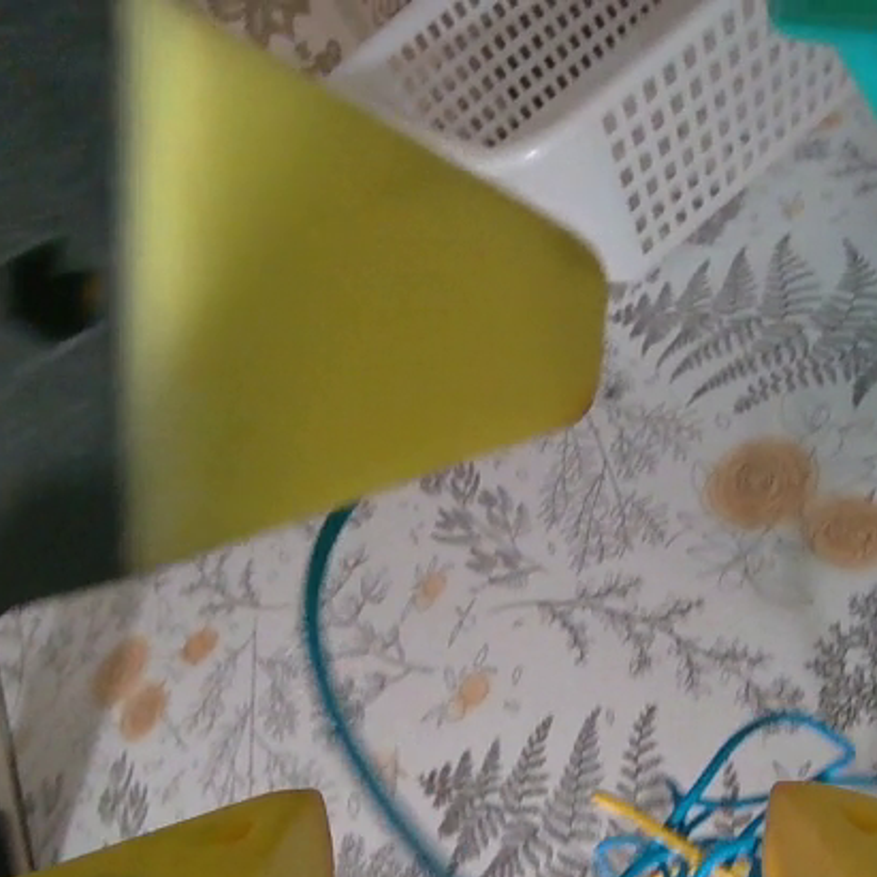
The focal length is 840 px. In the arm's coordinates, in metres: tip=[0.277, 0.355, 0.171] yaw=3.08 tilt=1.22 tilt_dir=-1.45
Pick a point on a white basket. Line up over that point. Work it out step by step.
White basket: at (624, 116)
Where the gripper would land: (548, 829)
Gap right in the image ≈ 0.013 m
Gap up in the image ≈ 0.295 m
Image right, in the arm's axes = (cos(yaw), sin(yaw)) = (cos(3.08), sin(3.08)) = (-0.998, 0.062)
Image up, in the arm's axes = (-sin(yaw), cos(yaw)) = (-0.062, -0.998)
Move = gap right · image right + gap up · image up = 0.013 · (-0.998, 0.062) + 0.295 · (-0.062, -0.998) = (-0.031, -0.294) m
New position = tip + move = (0.277, 0.355) + (-0.031, -0.294) = (0.246, 0.061) m
Distance to move = √((-0.031)² + (-0.294)²) = 0.296 m
Already lined up (within 0.02 m)? 0.296 ≥ 0.02, so no
